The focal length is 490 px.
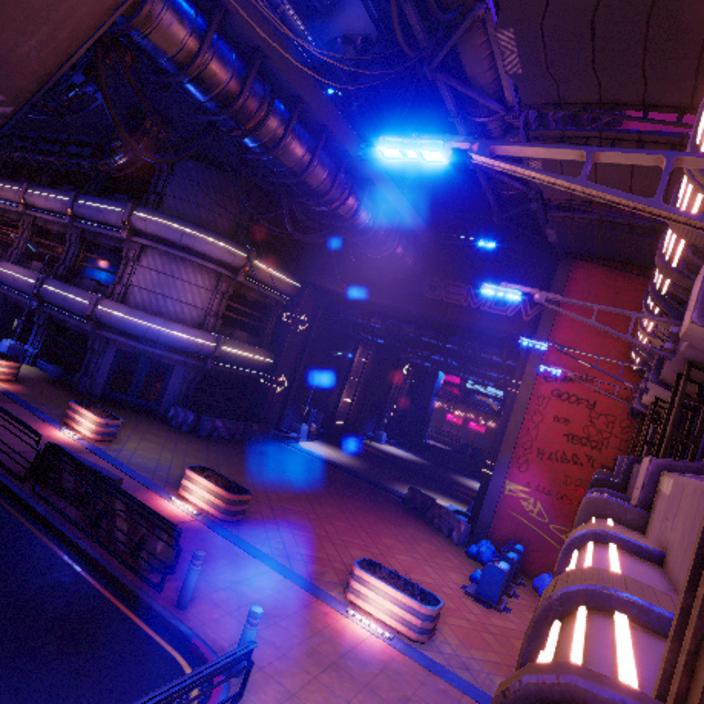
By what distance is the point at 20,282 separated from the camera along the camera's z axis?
25.7m

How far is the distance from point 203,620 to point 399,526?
38.3 ft

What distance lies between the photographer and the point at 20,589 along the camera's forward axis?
28.4ft

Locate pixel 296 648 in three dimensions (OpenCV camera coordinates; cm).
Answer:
(-106, 557, 954)

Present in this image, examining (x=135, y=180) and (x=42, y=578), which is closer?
(x=42, y=578)

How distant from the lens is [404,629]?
11.3 meters

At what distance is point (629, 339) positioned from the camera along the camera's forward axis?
808 cm

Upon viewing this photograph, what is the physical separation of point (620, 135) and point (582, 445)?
1165 cm

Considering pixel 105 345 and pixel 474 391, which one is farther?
pixel 474 391

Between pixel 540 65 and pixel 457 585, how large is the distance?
14.5 m

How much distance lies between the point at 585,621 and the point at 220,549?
11.8m

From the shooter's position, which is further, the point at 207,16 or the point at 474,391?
the point at 474,391

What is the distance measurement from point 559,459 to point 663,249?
41.2 ft

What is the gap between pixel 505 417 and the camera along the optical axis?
2247cm

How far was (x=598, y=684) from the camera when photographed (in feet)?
3.17

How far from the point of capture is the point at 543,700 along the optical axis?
987 mm

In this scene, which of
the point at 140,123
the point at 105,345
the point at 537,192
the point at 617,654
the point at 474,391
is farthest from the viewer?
the point at 474,391

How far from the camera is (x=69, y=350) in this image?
2484cm

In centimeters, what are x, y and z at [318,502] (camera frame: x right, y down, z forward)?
(-133, 578, 1929)

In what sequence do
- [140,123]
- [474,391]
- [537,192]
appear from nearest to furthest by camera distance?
[537,192], [140,123], [474,391]

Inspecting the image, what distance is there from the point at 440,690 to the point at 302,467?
590 inches

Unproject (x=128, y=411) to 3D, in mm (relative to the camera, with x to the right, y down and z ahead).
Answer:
(-10538, 2761, 22984)

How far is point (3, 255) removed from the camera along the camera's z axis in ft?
95.2
